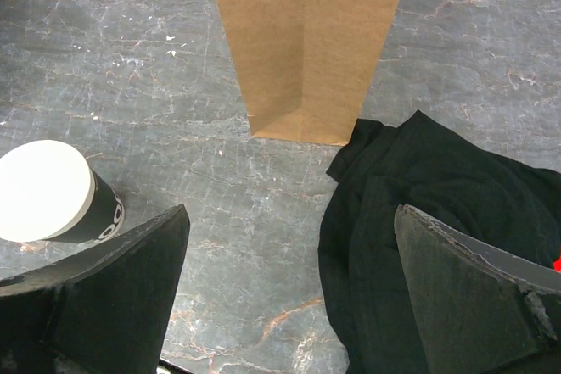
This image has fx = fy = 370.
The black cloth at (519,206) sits 29.7 cm from the gripper's fingertips.
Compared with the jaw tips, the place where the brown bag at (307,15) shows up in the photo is higher.
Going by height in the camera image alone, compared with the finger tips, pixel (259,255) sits lower.
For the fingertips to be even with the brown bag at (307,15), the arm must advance 16.5 cm.
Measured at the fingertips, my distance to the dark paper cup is 25.4 cm.
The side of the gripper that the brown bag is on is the right.
